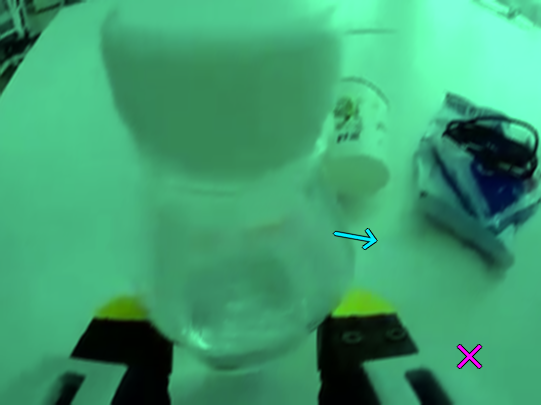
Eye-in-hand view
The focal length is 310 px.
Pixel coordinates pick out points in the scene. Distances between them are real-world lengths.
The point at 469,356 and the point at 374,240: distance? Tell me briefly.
Around 11.8 cm, point to point.
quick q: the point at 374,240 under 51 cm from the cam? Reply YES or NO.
YES
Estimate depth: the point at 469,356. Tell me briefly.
15.5 cm.
